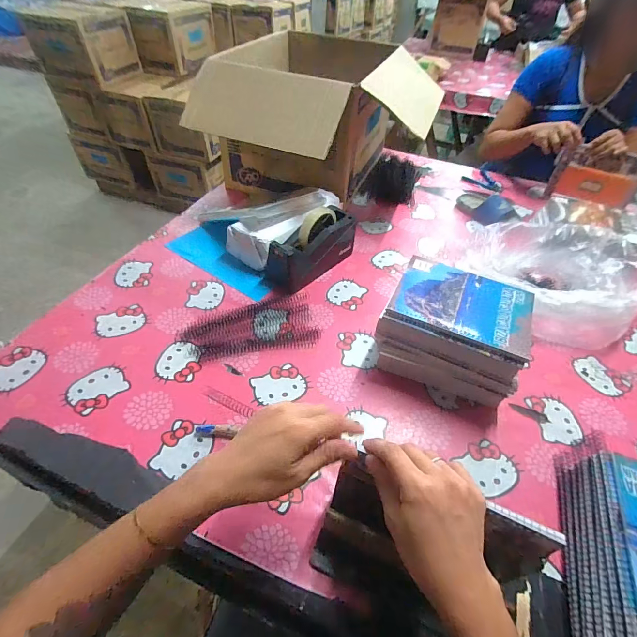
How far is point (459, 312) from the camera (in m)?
0.536
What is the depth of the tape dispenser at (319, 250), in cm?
71.8
